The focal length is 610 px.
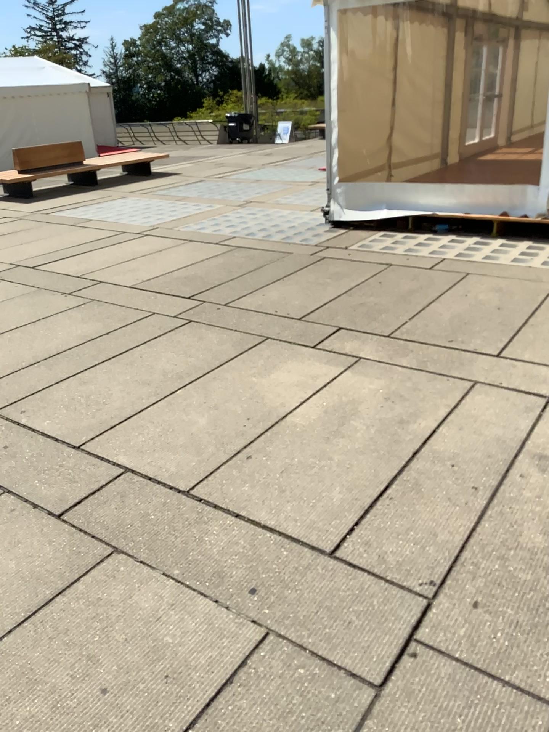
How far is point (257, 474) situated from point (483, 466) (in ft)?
3.41

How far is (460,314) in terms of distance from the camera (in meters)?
4.62

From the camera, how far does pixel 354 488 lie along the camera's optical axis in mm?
2662

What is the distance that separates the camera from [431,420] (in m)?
3.18

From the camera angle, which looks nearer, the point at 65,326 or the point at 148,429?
the point at 148,429

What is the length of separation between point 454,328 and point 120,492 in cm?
270

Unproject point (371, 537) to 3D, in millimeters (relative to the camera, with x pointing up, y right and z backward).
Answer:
(-698, 383, -2357)

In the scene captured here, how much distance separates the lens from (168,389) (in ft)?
12.0

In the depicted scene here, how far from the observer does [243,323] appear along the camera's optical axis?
4.65 m

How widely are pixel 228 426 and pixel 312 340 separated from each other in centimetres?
123

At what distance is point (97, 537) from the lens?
2453mm

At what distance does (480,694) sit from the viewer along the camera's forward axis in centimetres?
174

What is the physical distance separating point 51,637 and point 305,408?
177cm

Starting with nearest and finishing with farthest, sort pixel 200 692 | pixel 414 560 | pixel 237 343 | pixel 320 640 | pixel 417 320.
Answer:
1. pixel 200 692
2. pixel 320 640
3. pixel 414 560
4. pixel 237 343
5. pixel 417 320

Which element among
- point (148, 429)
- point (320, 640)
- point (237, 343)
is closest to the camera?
point (320, 640)

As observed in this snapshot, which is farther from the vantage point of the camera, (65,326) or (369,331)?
(65,326)

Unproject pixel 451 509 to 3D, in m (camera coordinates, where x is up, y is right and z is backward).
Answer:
(-0.62, 0.74, -2.50)

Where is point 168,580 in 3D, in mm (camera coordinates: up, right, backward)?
(-813, -382, -2215)

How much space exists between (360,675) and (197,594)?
0.63m

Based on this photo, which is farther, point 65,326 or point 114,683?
point 65,326

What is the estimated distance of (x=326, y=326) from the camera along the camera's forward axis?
4.50 m

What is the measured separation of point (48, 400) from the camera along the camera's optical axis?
3.59 meters

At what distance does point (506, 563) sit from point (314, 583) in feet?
2.32
